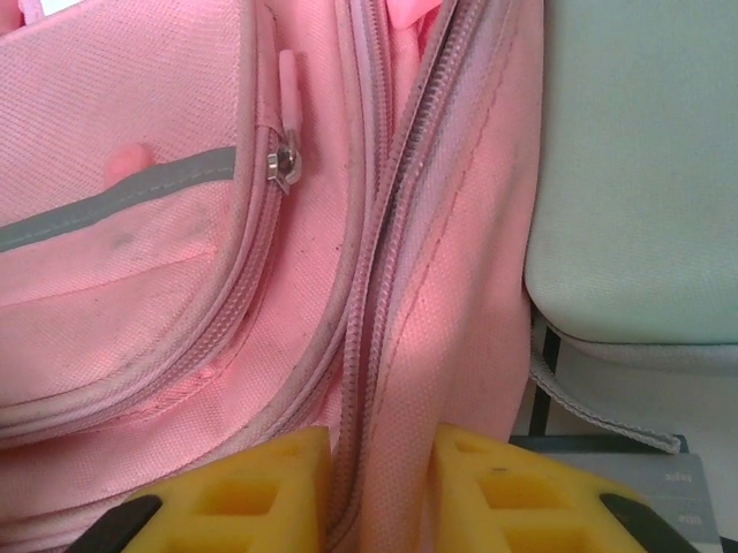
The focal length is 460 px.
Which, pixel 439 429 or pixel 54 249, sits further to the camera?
pixel 54 249

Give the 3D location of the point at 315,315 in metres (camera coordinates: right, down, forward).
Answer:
(-0.013, 0.008, 0.109)

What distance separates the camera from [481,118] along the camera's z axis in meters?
0.089

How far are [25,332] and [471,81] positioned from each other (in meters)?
0.127

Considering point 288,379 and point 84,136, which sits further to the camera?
point 84,136

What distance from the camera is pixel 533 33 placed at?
9.8cm

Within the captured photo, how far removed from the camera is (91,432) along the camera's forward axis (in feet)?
0.379

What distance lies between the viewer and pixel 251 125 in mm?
112

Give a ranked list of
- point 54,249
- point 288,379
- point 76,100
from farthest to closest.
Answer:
1. point 76,100
2. point 54,249
3. point 288,379

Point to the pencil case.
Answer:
(635, 174)

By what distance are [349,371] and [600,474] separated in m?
0.069

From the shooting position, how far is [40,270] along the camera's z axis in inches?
4.91

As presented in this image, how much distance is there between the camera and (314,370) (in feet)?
0.342

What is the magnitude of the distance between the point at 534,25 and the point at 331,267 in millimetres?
70

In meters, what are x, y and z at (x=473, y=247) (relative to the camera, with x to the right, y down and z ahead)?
(0.020, -0.006, 0.086)

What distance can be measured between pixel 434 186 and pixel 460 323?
26 millimetres

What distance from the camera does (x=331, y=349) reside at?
0.104m

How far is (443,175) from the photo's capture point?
0.085 m
